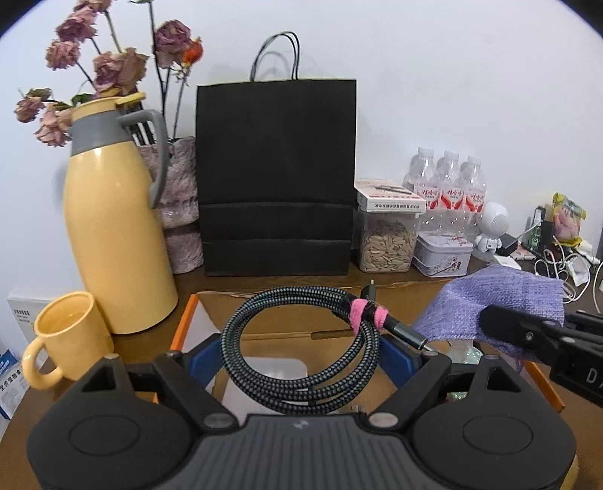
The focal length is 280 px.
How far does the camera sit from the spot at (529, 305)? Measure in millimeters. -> 126
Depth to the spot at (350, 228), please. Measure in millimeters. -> 451
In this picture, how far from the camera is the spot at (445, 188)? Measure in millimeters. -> 494
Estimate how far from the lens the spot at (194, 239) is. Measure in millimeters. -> 480
